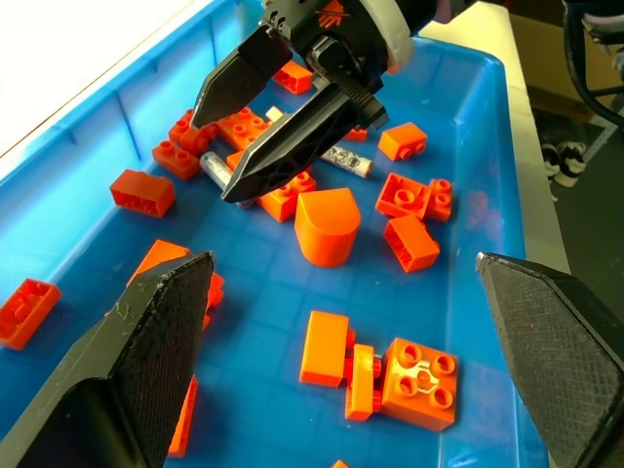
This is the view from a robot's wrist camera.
How far is point (427, 197) away from point (144, 411)?
(A) 217 mm (B) 121 mm
Answer: A
How much distance separates the camera from point (74, 135)?
(A) 333 mm (B) 188 mm (C) 60 mm (D) 106 mm
Answer: B
How far is point (245, 194) located from point (372, 152)?
(A) 137 mm (B) 43 mm (C) 76 mm
Answer: A
Which one's nearer, point (417, 219) or point (144, 411)?
(A) point (417, 219) (B) point (144, 411)
Answer: B
How far is point (372, 152) from where the picture was taken?
(A) 290 mm (B) 133 mm
Answer: A
